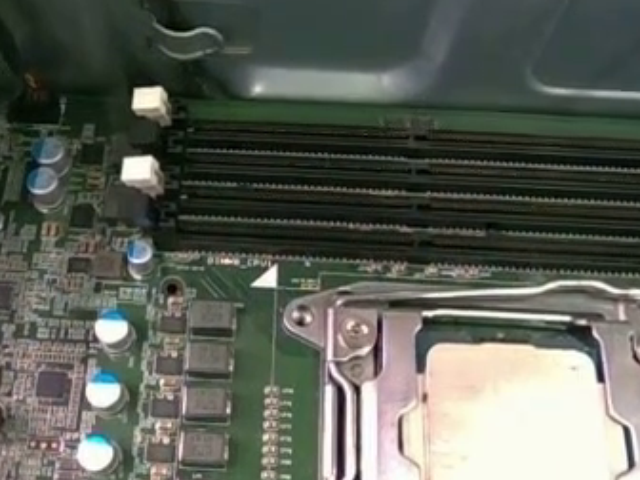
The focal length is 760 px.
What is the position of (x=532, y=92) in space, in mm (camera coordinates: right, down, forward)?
(57, -40, 213)

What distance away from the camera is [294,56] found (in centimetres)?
20.3

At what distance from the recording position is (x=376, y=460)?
16.9cm

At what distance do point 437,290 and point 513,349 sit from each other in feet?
0.073

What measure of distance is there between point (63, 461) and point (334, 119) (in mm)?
113

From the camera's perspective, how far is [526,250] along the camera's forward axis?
198mm

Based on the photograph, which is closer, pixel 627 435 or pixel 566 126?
pixel 627 435

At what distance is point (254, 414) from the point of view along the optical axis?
175 mm

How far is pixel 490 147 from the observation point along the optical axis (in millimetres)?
206

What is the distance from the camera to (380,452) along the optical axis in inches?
6.66

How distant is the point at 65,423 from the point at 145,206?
0.054 m

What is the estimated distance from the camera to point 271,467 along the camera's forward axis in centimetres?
17.0

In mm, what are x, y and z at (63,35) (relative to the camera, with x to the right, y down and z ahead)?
(-65, -52, 186)

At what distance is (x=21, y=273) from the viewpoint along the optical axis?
183mm

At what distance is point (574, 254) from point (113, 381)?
11.8cm

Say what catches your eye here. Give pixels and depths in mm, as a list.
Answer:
- cpu (520,444): 171 mm
- green motherboard (35,340): 177 mm

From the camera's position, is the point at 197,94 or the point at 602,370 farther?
the point at 197,94

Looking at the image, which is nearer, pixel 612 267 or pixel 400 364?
pixel 400 364
